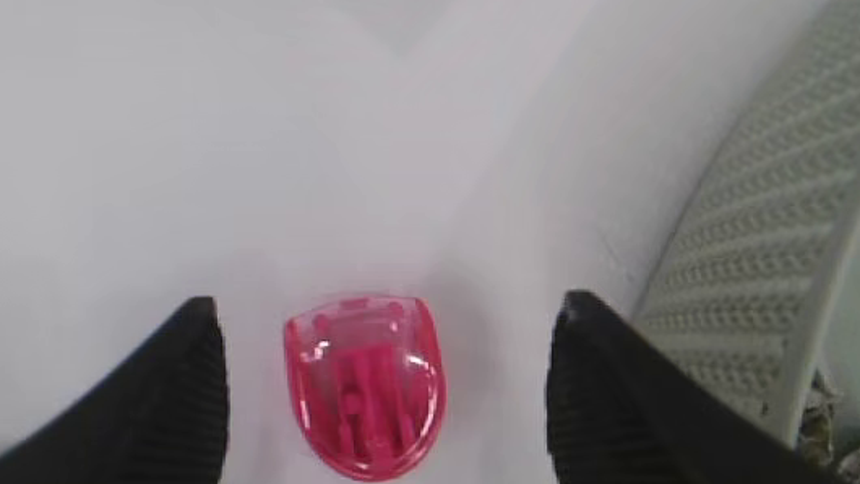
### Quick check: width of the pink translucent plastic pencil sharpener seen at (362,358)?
Roughly 0.037 m

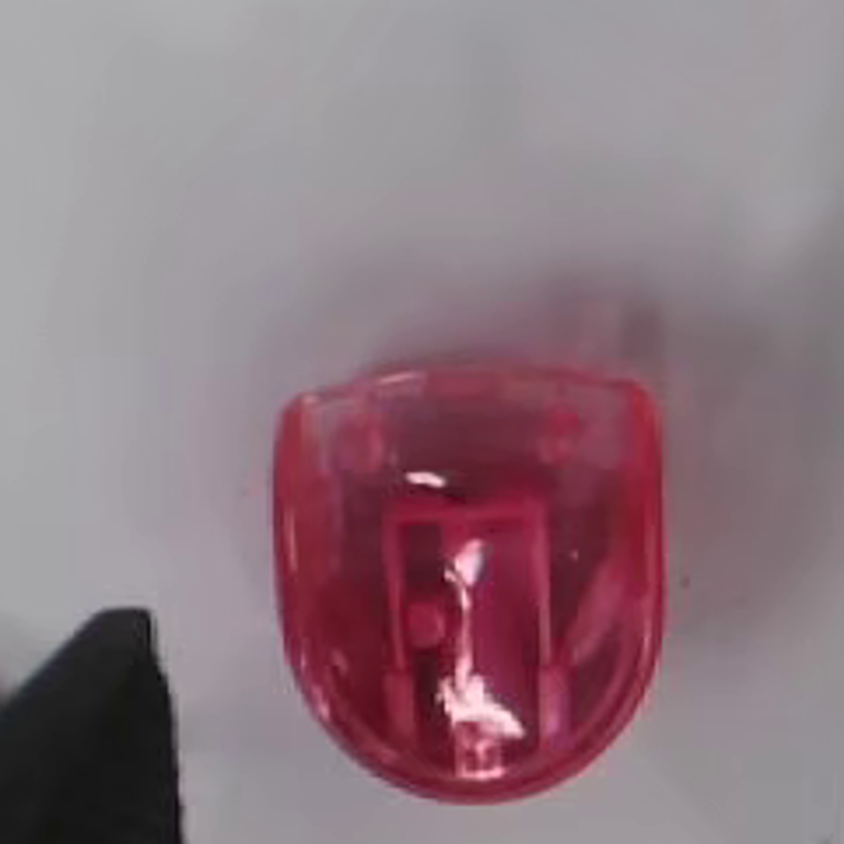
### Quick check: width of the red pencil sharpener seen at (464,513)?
Roughly 0.036 m

